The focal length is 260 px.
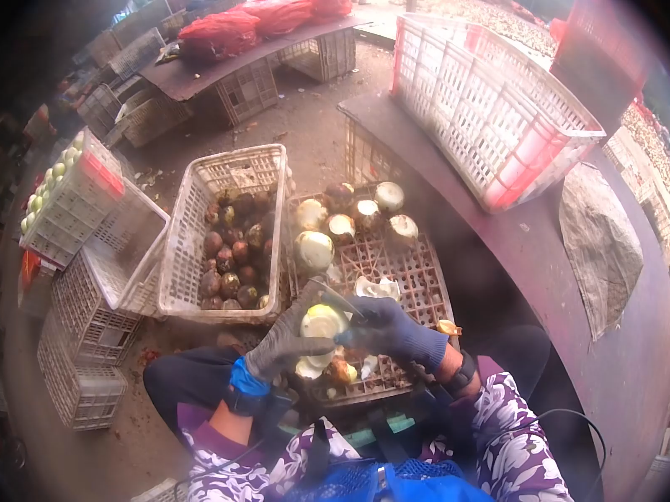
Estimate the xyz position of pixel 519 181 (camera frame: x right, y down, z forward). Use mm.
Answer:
(334, -135, 369)

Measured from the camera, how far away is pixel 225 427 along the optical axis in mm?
250

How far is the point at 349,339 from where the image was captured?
0.984 ft

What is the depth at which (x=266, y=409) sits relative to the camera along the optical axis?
283mm

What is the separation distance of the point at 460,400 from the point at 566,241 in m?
0.433

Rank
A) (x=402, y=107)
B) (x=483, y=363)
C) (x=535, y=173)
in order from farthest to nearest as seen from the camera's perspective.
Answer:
1. (x=402, y=107)
2. (x=535, y=173)
3. (x=483, y=363)

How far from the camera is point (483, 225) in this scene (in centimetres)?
45.9

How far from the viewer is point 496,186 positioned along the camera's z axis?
1.349 feet

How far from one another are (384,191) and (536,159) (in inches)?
12.62

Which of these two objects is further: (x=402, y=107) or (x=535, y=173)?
(x=402, y=107)

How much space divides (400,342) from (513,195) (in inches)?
14.67

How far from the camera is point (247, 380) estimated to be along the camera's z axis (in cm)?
26.9

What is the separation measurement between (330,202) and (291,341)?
319mm

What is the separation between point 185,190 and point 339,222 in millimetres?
464

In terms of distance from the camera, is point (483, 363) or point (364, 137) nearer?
point (483, 363)

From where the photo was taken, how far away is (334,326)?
12.11 inches

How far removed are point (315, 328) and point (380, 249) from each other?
0.276 metres

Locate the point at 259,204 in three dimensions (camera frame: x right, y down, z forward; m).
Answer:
(-0.218, -0.139, 0.724)

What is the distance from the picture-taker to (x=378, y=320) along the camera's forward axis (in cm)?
29.8

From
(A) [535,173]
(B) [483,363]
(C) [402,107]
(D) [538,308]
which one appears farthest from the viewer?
(C) [402,107]

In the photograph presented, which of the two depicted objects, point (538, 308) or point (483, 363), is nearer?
point (483, 363)

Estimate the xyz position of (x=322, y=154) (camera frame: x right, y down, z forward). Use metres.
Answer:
(-0.044, -0.356, 0.900)

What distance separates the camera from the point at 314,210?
0.512 metres
